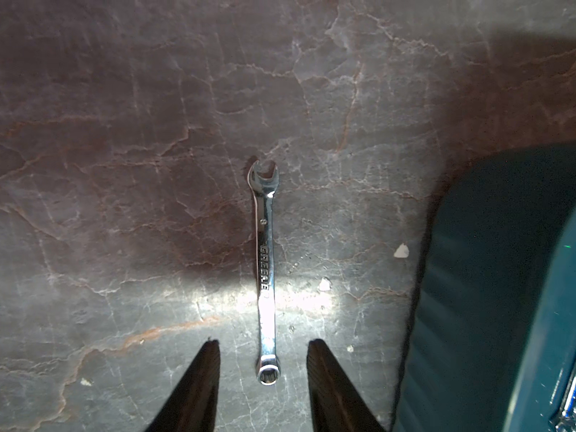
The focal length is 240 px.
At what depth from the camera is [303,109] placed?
0.408 ft

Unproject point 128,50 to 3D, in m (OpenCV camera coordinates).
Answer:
(-0.074, -0.071, 0.104)

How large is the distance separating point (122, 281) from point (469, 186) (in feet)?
0.59

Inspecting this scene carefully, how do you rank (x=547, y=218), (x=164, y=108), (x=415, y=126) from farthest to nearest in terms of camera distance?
(x=415, y=126), (x=164, y=108), (x=547, y=218)

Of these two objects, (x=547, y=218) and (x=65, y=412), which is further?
(x=65, y=412)

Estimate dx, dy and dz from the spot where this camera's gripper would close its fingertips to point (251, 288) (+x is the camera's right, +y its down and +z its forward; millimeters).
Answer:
(-11, -11, 40)

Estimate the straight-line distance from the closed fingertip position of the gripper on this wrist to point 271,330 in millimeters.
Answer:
45

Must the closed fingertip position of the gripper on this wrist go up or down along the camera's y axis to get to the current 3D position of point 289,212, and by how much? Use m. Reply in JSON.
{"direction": "up", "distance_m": 0.051}

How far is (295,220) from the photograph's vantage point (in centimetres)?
13.4

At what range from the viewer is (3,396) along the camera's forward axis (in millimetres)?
119

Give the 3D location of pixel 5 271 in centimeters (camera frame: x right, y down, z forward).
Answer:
(-14.3, 2.6, 10.9)

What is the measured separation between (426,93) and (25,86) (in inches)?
7.70

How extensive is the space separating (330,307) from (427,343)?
1.99 inches

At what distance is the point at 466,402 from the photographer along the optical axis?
107 mm

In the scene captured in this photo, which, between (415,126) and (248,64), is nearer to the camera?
(248,64)

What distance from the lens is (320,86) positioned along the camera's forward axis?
124 mm

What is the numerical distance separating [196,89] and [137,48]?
0.03 metres

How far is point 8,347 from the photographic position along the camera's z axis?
4.54 inches

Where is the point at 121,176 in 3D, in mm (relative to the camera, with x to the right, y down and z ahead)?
(-83, -18, 112)

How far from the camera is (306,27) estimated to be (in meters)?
0.12

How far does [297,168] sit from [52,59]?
0.12 meters

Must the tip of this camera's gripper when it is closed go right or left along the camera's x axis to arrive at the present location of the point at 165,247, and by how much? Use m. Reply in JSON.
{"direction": "left", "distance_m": 0.056}

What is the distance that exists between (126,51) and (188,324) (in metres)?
0.13

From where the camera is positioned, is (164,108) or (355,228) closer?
(164,108)

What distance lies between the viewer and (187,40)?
0.356 ft

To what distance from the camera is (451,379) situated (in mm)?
117

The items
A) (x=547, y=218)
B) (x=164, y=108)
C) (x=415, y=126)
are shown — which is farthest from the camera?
(x=415, y=126)
